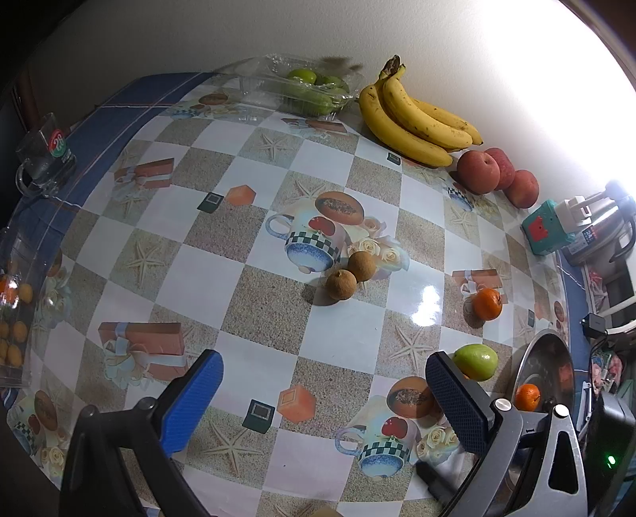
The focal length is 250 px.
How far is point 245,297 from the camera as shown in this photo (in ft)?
0.65

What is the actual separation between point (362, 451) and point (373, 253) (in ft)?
0.61

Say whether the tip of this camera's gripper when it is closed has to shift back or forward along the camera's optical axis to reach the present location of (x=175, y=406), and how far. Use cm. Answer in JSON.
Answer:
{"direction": "back", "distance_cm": 6.6}

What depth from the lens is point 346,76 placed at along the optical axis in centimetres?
32.0

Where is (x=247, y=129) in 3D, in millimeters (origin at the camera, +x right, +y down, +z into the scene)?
(-99, -199, 269)

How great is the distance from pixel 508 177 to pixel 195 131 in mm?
515

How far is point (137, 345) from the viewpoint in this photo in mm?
161

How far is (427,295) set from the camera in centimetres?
23.8

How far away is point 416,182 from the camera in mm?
294

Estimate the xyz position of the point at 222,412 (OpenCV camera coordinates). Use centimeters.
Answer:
(-7.8, 10.4, 16.1)

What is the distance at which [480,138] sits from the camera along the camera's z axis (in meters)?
0.30

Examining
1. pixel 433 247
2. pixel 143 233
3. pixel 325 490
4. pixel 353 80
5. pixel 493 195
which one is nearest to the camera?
pixel 325 490

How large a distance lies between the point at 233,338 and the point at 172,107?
1.251 ft

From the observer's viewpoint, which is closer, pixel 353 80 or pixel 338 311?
pixel 338 311

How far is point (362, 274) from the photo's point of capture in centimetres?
21.1

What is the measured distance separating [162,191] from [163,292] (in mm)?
119

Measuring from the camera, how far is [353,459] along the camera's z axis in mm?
165

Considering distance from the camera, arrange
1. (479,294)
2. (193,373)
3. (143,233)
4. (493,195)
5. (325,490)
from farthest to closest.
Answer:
(493,195) > (479,294) > (143,233) > (325,490) > (193,373)

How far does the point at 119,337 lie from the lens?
0.519ft

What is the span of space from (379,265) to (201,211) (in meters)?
0.19

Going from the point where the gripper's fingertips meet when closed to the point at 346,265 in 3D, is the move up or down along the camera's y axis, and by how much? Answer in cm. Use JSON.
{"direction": "up", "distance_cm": 4.8}

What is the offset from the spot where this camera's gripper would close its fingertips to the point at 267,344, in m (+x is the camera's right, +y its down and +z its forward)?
(-0.044, 0.017, 0.059)

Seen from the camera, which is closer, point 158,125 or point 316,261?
point 316,261

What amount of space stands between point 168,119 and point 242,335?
0.34 m

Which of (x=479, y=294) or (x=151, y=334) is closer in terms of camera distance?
(x=151, y=334)

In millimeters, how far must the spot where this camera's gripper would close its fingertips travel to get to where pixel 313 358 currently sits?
69

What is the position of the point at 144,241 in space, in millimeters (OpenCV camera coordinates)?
(-177, -38, 194)
